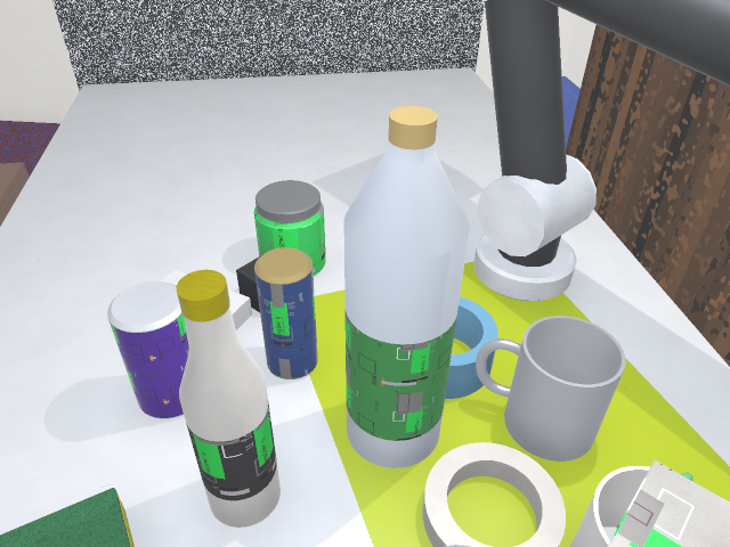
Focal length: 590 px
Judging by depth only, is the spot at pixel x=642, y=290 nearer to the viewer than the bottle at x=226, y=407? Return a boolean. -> False
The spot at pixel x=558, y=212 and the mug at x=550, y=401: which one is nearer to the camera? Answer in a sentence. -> Between the spot at pixel x=558, y=212 and the mug at x=550, y=401, the lens is nearest to the mug at x=550, y=401.
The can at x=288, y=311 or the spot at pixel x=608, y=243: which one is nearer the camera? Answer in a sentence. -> The nearer to the camera, of the can at x=288, y=311 and the spot at pixel x=608, y=243, is the can at x=288, y=311.
